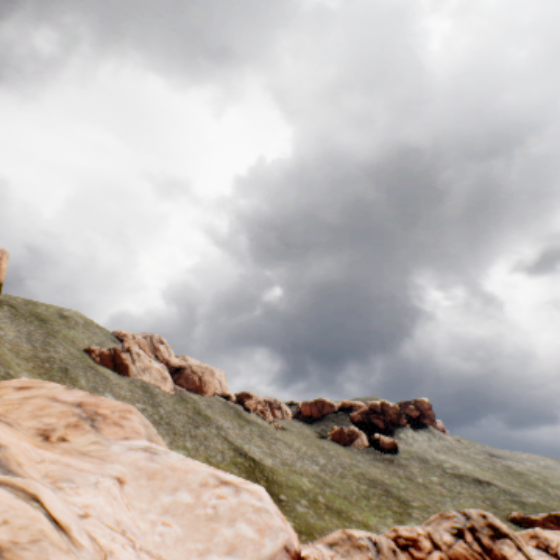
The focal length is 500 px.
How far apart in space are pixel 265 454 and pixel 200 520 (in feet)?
196

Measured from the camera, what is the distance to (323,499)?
6505 centimetres

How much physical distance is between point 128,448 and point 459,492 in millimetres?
71984

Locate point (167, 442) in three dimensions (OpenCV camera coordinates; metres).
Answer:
(-15.24, 21.65, 68.98)

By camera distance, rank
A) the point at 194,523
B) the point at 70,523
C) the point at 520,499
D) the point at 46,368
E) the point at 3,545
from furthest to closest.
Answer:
the point at 520,499 → the point at 46,368 → the point at 194,523 → the point at 70,523 → the point at 3,545

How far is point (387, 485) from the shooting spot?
3034 inches

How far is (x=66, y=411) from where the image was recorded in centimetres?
2371

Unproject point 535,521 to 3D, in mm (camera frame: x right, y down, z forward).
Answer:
(34647, 32613, 71538)

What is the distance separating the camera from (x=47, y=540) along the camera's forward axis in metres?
7.43

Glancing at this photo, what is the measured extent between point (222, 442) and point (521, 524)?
42581 mm

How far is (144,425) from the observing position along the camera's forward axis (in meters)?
25.3

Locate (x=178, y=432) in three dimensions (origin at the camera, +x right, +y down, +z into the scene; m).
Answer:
(-14.70, 21.78, 73.59)

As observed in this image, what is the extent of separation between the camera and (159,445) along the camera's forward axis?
25.0 m

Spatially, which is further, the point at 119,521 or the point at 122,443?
the point at 122,443

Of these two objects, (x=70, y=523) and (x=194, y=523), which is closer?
(x=70, y=523)

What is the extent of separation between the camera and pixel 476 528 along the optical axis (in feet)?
172

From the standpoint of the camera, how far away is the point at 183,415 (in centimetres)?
8113

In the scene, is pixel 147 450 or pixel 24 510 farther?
pixel 147 450

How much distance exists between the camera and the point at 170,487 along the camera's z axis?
767 inches

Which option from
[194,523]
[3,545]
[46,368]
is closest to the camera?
[3,545]

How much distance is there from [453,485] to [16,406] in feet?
249

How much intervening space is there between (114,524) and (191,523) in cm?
302

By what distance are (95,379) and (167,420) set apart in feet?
46.3
